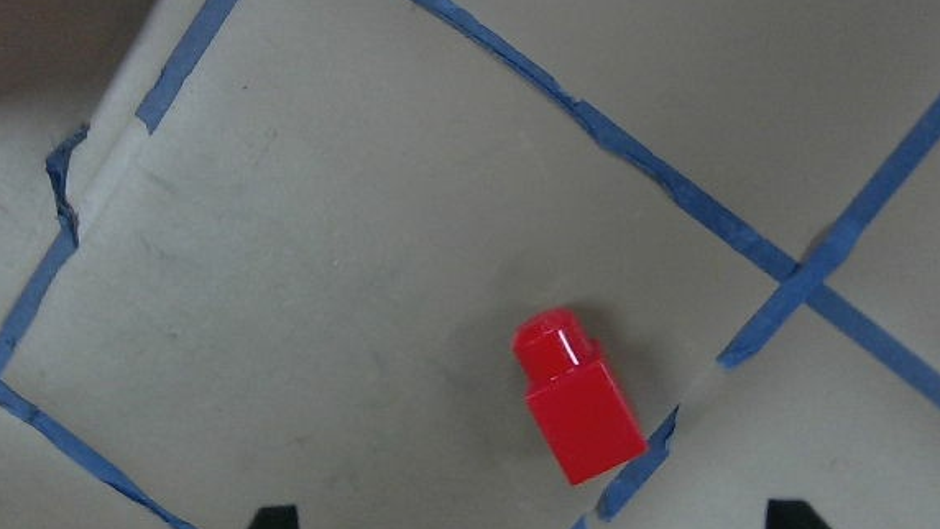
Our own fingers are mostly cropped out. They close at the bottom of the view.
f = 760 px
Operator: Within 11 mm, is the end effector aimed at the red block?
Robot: No
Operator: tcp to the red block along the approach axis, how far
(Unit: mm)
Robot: 103 mm from the fingertips.
